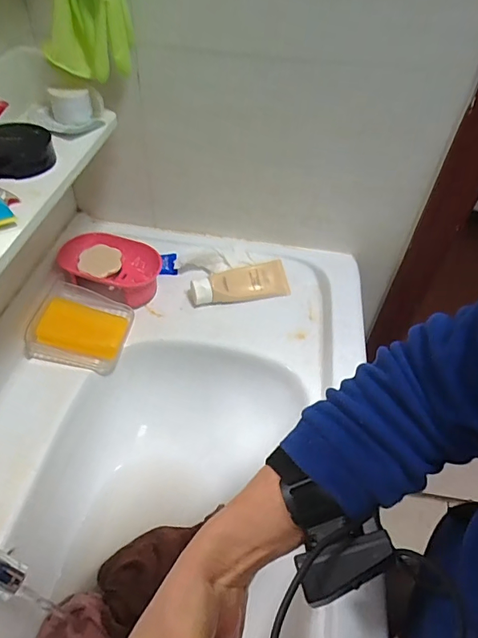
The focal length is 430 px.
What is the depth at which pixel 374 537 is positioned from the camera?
1.015 feet

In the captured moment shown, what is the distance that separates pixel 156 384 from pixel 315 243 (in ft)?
1.168

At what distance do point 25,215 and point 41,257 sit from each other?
25.8 centimetres

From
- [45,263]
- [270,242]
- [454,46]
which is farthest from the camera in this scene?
[270,242]

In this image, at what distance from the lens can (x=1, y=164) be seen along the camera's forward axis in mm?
419

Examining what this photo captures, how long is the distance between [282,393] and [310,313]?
144mm

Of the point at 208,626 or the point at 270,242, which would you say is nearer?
the point at 208,626

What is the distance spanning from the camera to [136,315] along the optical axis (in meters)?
0.653

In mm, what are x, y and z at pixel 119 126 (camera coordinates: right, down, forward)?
(-166, -267, 595)

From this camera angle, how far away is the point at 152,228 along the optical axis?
0.752 meters

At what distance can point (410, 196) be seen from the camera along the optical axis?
0.673 m

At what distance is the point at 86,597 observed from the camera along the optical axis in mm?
507

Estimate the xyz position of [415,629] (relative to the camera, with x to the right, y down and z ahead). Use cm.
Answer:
(17.1, 30.2, 41.5)

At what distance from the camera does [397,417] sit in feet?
1.016

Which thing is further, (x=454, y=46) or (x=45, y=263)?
(x=45, y=263)

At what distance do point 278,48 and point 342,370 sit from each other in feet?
1.305

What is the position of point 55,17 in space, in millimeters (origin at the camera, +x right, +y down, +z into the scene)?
(-194, -318, 453)

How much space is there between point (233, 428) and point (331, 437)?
1.066 ft

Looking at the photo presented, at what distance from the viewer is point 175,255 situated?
724mm

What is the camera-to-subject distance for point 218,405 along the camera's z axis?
2.075 feet

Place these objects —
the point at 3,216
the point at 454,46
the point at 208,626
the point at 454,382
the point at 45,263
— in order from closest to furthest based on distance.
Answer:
the point at 454,382
the point at 208,626
the point at 3,216
the point at 454,46
the point at 45,263

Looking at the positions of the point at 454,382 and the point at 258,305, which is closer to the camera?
the point at 454,382

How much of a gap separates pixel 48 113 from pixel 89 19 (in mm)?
123
